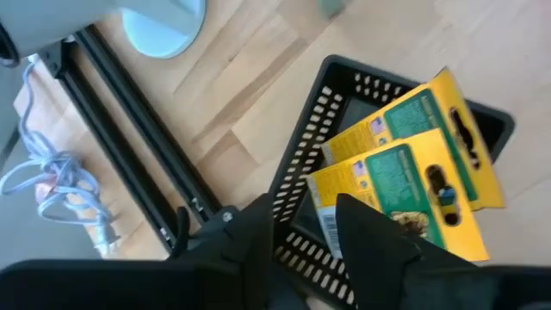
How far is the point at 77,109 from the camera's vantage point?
1.066 feet

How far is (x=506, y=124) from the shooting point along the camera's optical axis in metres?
0.14

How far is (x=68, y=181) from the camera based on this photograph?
0.33m

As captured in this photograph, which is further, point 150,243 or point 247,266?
point 150,243

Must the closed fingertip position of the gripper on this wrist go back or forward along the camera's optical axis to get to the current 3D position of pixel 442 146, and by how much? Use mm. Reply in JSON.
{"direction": "forward", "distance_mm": 36}

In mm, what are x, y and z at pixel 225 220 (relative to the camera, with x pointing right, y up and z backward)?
(-47, -56, -252)

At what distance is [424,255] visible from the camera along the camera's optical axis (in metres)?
0.06

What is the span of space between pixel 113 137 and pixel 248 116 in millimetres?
167

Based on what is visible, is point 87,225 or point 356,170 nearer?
point 356,170

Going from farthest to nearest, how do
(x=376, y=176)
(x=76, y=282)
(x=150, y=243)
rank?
(x=150, y=243)
(x=376, y=176)
(x=76, y=282)

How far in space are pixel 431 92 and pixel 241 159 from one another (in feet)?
0.57

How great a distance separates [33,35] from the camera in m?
0.17

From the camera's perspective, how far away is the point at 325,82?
0.19 metres

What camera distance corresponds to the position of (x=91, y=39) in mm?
312

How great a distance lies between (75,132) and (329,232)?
0.34m

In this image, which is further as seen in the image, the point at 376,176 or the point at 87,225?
the point at 87,225

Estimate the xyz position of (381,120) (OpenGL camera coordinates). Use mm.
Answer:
(65, 23, -175)

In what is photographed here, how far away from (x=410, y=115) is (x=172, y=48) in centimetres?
24.0

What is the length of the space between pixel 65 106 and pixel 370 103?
0.38 metres

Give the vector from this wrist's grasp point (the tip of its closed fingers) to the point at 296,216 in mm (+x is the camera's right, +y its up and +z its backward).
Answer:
(6, -33, -139)

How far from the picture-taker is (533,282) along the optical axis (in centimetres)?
3.5

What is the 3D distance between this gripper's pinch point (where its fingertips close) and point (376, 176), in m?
0.09

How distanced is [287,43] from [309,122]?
0.305 feet

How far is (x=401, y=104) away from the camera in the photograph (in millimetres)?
163

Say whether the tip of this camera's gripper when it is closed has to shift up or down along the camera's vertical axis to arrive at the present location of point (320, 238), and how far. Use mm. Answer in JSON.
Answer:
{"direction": "down", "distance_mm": 51}

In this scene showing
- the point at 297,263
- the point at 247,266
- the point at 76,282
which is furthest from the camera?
the point at 297,263

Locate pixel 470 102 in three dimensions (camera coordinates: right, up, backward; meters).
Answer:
(0.105, 0.030, -0.151)
